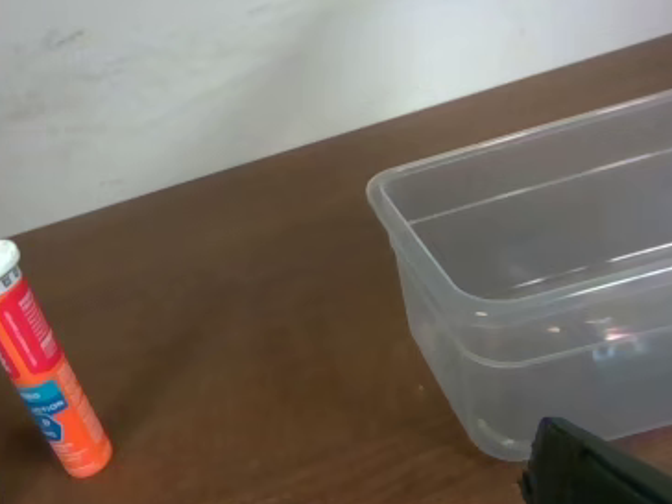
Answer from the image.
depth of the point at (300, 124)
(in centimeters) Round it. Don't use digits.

sixty-three centimetres

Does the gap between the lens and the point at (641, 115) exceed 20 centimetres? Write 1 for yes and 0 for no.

1

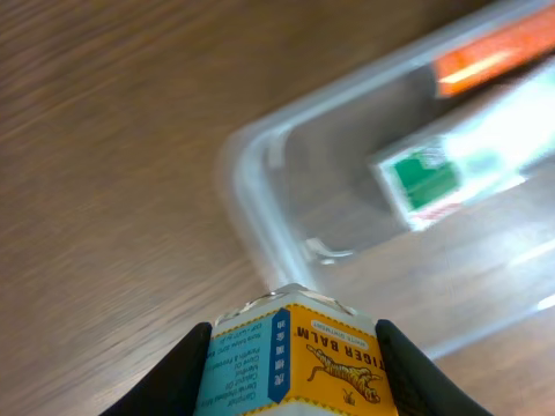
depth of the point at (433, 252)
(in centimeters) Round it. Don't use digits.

twenty-seven centimetres

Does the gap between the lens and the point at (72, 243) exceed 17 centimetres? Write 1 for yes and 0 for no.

1

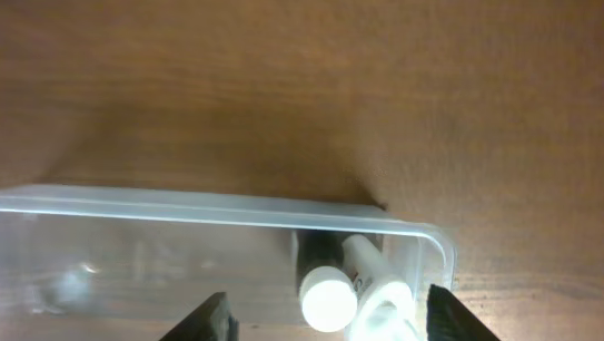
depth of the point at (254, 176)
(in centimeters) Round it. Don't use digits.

thirty centimetres

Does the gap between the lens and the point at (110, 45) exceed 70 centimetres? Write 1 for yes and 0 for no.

0

